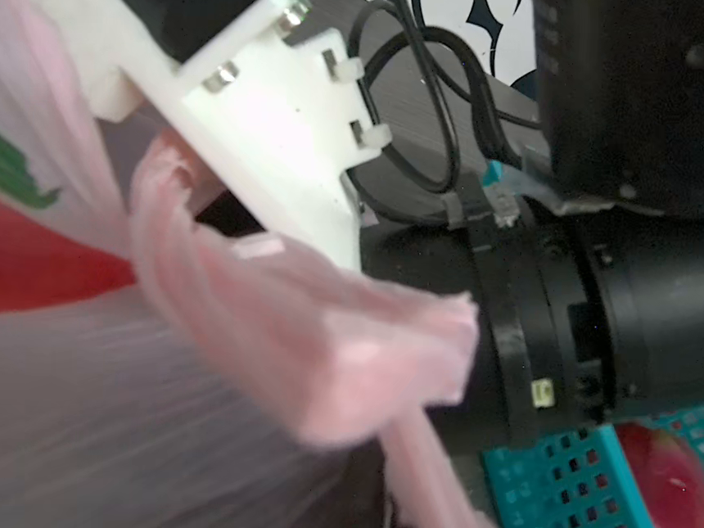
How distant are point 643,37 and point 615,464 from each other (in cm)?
24.1

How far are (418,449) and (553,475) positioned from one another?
0.26 m

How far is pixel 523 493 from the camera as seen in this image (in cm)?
33.9

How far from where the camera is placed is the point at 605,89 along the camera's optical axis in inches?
3.60

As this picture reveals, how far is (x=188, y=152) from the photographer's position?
0.11 m

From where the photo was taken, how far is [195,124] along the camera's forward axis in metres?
0.10

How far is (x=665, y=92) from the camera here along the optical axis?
0.09 metres

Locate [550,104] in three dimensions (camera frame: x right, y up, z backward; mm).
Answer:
(41, 31, -107)

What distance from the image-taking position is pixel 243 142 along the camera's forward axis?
10.7cm

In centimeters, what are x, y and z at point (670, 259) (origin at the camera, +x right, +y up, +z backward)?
(7.0, 0.1, -11.8)

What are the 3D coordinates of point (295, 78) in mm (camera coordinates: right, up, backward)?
(-12, 39, -119)

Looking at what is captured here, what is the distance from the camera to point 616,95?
0.298 ft

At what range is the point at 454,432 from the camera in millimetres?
131

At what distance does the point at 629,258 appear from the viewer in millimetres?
119
